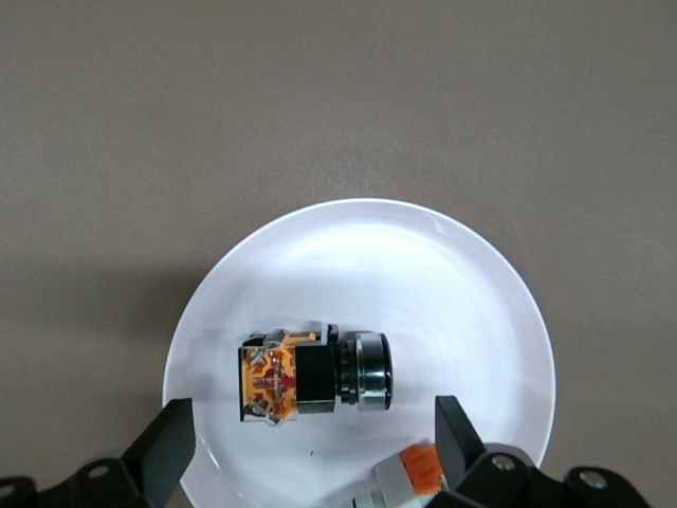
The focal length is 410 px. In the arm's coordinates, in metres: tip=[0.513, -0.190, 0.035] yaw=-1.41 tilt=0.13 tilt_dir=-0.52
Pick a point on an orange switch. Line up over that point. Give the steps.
Orange switch: at (314, 377)
Going straight down, the gripper lands at: (312, 392)
Offset right in the image ≈ 0.001 m
Offset up in the image ≈ 0.006 m
Image right, in the arm's axes = (cos(yaw), sin(yaw)) = (cos(-1.41), sin(-1.41)) = (0.160, -0.987)
Image up, in the arm's axes = (-sin(yaw), cos(yaw)) = (0.987, 0.160)
Move = offset right × image right + offset up × image up = 0.001 × (0.160, -0.987) + 0.006 × (0.987, 0.160) = (0.006, 0.000) m
Target = tip + move = (0.513, -0.190) + (0.006, 0.000) = (0.519, -0.190) m
Length of the move = √(0.006² + 0.000²) = 0.006 m
Lined up already (within 0.02 m)? 0.006 < 0.02, so yes
